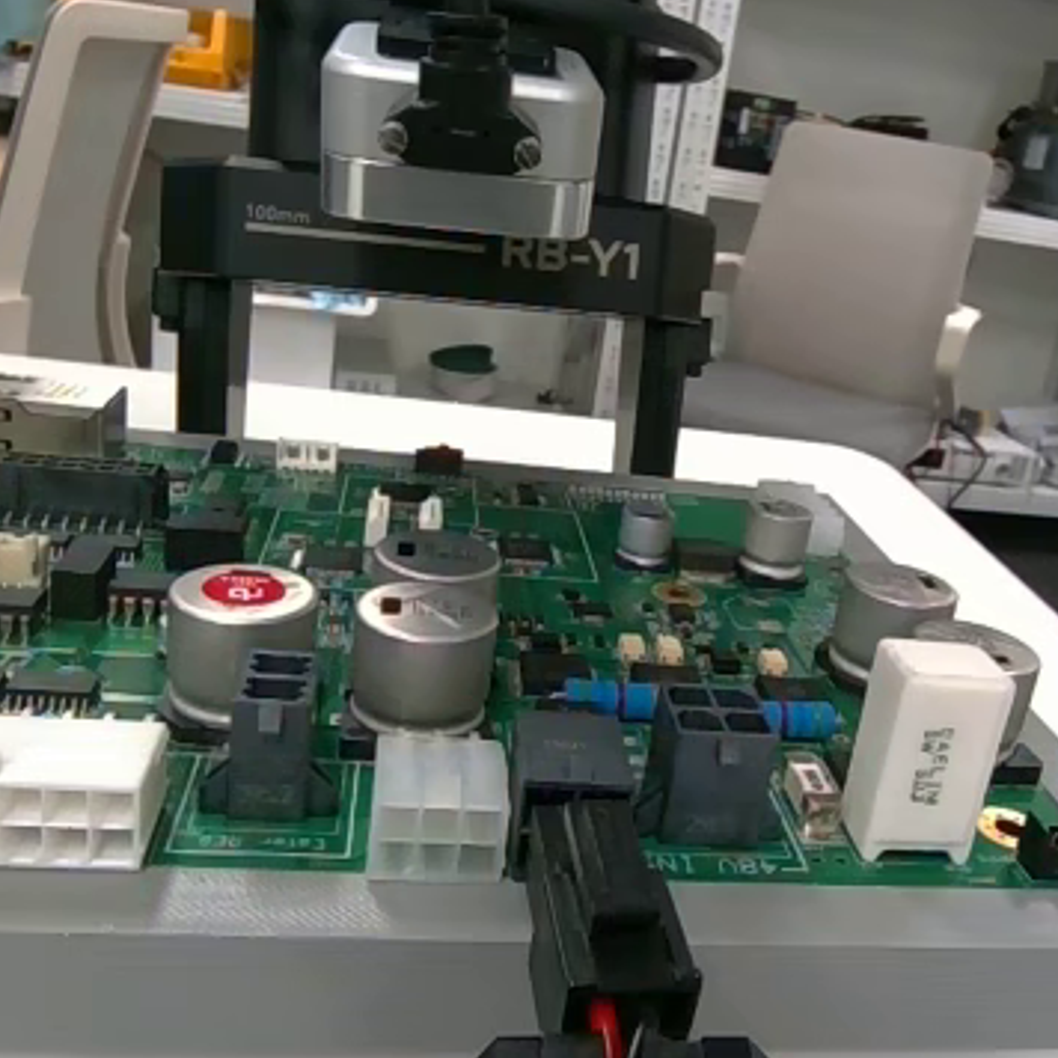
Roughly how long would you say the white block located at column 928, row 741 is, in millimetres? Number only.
25
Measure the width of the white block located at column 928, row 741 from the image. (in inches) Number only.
0.6
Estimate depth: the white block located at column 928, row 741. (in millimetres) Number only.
134
